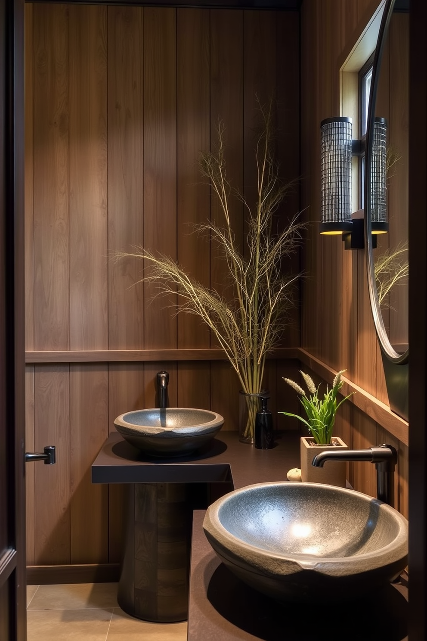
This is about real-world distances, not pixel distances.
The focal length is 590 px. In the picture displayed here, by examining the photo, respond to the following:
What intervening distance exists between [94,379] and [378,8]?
182 centimetres

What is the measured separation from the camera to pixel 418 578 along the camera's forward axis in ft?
1.67

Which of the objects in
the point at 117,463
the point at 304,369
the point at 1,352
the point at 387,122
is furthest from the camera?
the point at 304,369

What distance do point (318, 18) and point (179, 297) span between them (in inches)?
48.6

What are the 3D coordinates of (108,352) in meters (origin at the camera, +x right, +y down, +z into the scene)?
(-0.46, 0.14, 2.58)

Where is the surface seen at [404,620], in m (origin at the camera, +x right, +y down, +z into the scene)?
(0.31, 0.48, 0.95)

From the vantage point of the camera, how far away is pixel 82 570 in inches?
102

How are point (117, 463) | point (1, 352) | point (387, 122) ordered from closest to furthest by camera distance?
1. point (1, 352)
2. point (387, 122)
3. point (117, 463)

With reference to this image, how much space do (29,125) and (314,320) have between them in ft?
4.89

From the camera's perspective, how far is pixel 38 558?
8.51 feet

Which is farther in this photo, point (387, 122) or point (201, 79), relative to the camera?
point (201, 79)

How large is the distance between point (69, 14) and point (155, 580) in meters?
2.38

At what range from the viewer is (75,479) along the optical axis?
262 cm

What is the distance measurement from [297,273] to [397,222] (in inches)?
53.0

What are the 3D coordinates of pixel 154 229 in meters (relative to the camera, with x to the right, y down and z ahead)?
(-0.26, -0.40, 2.61)

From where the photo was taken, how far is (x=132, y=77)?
8.49 ft

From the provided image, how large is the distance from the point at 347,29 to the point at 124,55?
119cm

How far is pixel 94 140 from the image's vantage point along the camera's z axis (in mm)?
2582

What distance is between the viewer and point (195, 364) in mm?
2633

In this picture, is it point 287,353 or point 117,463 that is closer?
point 117,463

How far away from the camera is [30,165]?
2.56 m

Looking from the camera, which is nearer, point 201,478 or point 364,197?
point 364,197

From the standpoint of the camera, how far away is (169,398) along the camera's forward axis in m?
2.64
